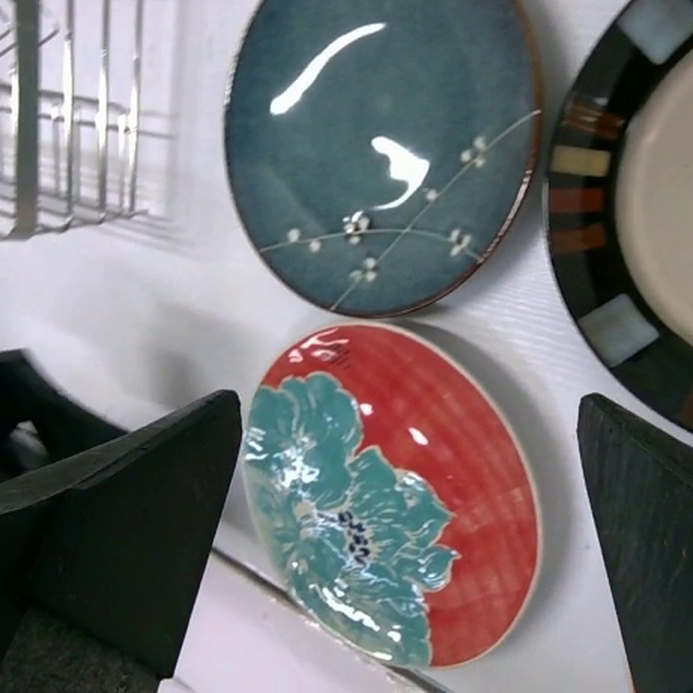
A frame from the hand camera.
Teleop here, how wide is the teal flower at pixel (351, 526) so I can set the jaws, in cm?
Approx. 17.5 centimeters
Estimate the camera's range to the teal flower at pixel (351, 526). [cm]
Approx. 39.0 centimeters
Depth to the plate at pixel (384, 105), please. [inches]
Approx. 13.4 inches
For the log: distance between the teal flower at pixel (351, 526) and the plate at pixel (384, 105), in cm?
Approx. 26.6 centimeters
